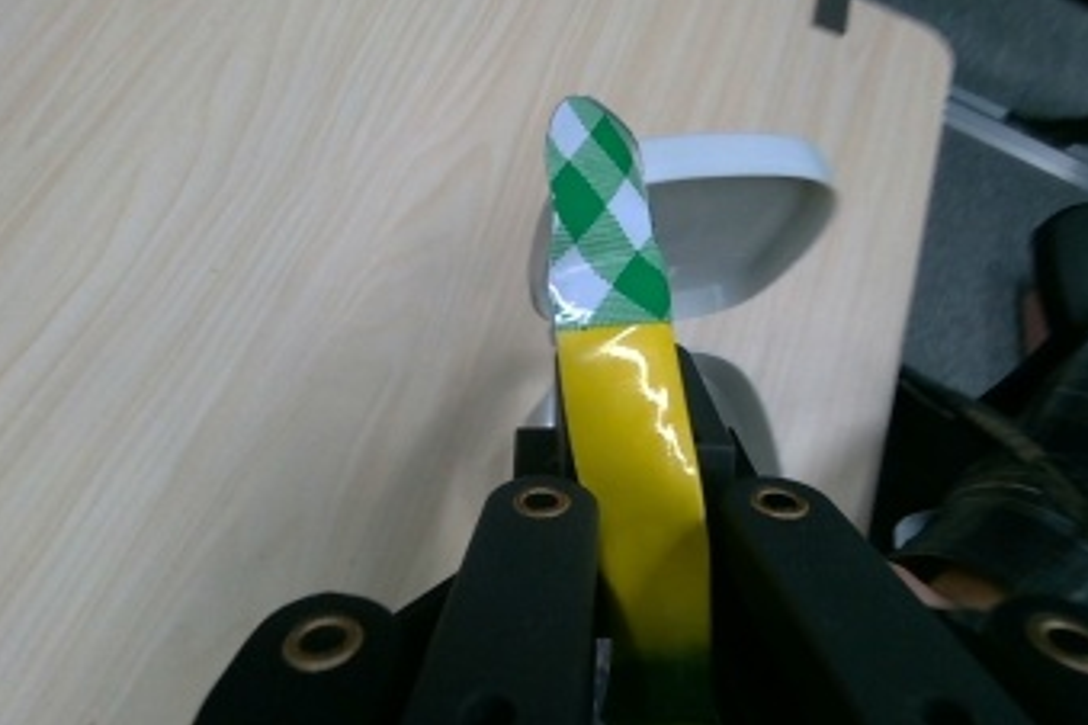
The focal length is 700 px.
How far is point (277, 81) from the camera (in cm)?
34.6
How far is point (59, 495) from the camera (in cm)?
27.0
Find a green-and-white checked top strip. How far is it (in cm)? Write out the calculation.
Pixel: (608, 274)
Edges: (553, 214), (646, 207)
Span in pixels = √((646 − 553)² + (214 − 207)²) = 93 px
Physical span ≈ 1.2 cm
Distance from the camera = focal length × physical span / span in pixels = 700 × 1.2 / 93 = 9.0 cm
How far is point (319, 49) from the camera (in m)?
0.357
